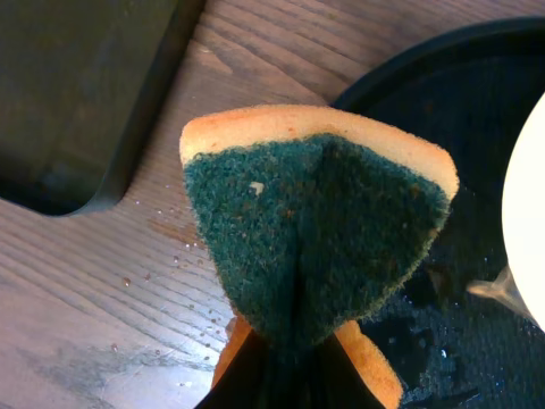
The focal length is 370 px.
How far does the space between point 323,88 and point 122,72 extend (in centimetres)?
13.5

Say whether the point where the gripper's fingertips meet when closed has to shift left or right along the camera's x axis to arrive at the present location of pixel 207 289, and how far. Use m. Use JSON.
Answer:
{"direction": "left", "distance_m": 0.045}

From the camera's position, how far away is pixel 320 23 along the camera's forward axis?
24.9 centimetres

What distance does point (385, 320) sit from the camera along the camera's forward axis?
0.220 metres

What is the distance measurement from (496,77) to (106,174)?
0.802ft

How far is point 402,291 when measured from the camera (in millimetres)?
222

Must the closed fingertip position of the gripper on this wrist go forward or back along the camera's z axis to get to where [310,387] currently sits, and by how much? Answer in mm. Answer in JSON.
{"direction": "back", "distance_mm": 23}

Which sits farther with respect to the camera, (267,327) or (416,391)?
(416,391)

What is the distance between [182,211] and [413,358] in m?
0.170

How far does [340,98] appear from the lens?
219mm

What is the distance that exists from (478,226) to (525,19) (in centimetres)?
13.2

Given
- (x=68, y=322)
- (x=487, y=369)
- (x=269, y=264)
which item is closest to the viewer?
(x=269, y=264)

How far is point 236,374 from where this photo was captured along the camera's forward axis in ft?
0.211

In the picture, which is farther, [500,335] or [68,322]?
[68,322]

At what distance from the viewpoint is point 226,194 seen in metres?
0.064

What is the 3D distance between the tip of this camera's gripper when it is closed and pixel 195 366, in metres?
0.160

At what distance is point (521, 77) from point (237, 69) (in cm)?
18.6

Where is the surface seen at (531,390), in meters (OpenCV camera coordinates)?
(0.155, 0.111, 0.210)

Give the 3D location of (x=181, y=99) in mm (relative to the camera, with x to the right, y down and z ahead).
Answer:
(-61, -70, 250)

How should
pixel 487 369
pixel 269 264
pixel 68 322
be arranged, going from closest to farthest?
pixel 269 264
pixel 487 369
pixel 68 322

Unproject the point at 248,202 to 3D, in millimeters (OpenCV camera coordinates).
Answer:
(-4, 0, 65)

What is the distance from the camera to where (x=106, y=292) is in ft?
0.785

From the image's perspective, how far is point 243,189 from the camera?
64 millimetres

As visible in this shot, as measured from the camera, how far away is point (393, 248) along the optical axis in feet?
0.215

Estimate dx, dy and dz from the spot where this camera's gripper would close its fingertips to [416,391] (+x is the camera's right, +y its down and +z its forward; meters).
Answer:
(0.082, 0.078, 0.120)

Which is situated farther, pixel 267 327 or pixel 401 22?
pixel 401 22

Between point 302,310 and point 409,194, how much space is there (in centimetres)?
2.9
